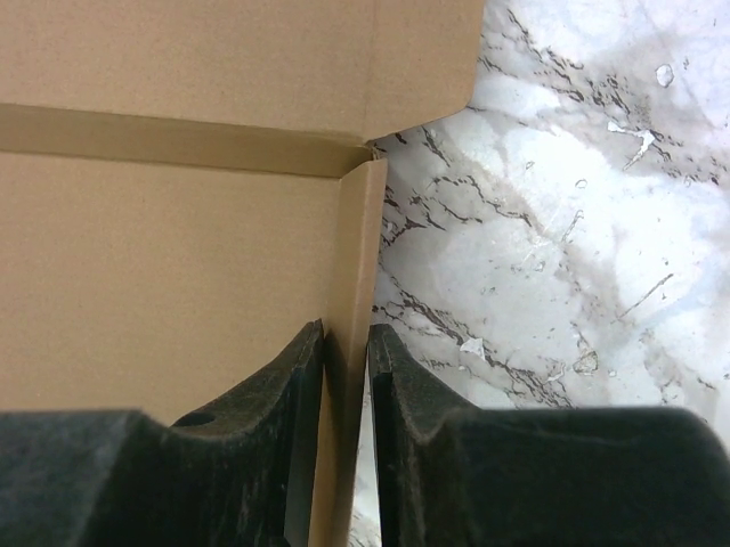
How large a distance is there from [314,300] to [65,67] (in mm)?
102

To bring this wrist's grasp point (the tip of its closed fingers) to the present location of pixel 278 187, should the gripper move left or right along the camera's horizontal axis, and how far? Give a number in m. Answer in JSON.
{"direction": "left", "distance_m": 0.024}

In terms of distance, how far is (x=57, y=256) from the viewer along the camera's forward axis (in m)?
0.162

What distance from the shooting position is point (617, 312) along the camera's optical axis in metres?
0.163

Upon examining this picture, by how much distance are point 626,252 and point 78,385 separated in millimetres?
211

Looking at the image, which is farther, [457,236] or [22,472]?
[457,236]

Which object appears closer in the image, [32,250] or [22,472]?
[22,472]

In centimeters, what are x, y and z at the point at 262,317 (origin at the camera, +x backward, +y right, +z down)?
(-16.9, -3.9, 1.6)

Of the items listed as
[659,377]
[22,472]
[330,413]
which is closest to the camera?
[22,472]

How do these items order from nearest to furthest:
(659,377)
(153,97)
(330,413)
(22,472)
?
(22,472)
(153,97)
(330,413)
(659,377)

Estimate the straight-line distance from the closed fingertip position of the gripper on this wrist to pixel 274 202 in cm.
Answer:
5.2

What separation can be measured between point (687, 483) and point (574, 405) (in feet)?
0.526

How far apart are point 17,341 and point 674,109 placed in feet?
0.805

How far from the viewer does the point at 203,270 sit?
6.46 inches

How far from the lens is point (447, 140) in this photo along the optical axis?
0.151 metres

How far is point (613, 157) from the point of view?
0.147 meters

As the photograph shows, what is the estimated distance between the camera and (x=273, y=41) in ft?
0.393

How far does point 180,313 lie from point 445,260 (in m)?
0.100

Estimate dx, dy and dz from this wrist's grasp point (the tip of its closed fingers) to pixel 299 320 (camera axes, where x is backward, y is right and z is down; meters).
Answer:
(-0.021, -0.019, -0.001)

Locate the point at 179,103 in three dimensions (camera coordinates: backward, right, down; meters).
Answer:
(-0.121, -0.051, -0.047)

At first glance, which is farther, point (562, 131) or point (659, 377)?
point (659, 377)

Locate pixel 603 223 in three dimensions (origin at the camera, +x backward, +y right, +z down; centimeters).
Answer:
(-15.4, 8.2, -1.8)

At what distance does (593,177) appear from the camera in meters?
0.150

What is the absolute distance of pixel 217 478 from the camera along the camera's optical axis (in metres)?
0.046

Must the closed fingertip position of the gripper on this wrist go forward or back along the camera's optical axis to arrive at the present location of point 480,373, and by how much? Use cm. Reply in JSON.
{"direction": "forward", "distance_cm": 2.6}

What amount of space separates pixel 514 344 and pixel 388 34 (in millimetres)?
116

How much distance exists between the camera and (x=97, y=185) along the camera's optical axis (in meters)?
0.156
